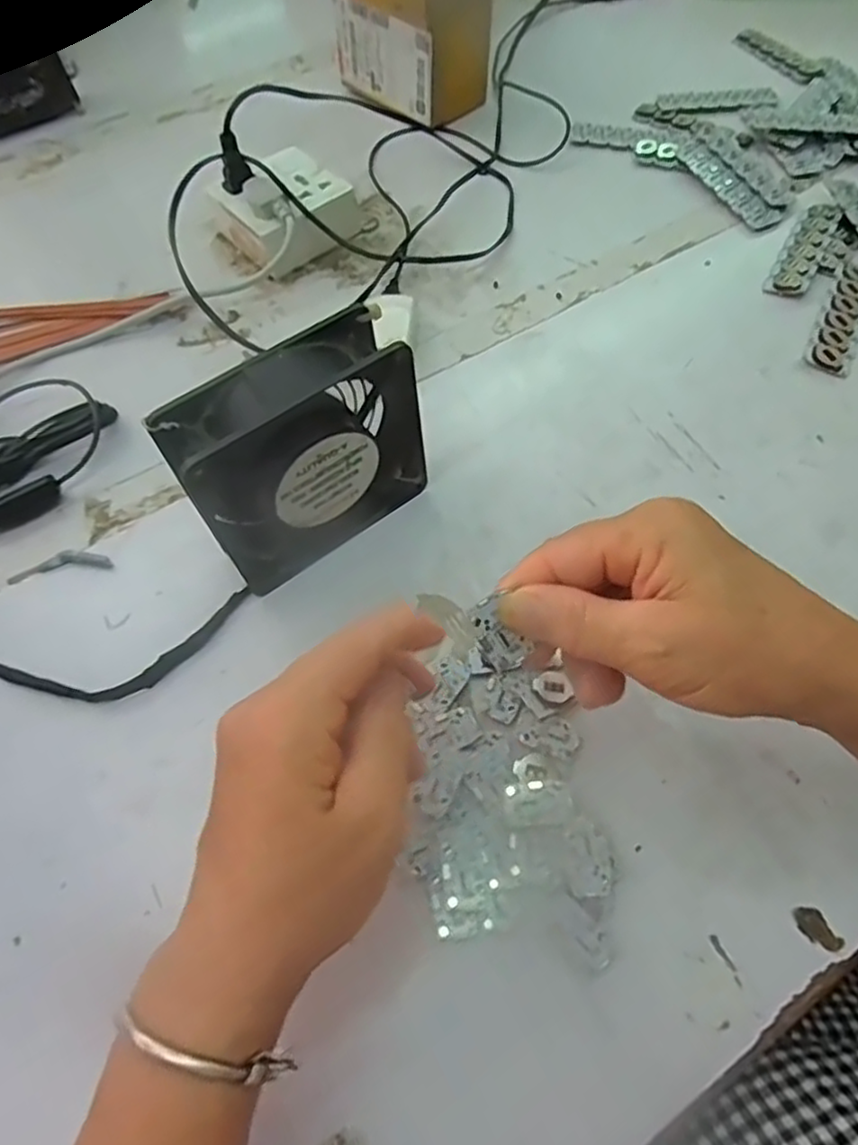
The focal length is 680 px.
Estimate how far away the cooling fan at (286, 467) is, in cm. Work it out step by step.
Edge pixels: (183, 493), (412, 352)
Actual span ≈ 14.0 cm
Span in pixels = √((412 - 183)² + (493 - 352)²) = 269 px
Depth = focal length · actual span / span in pixels = 680 · 14.0 / 269 = 35.4 cm
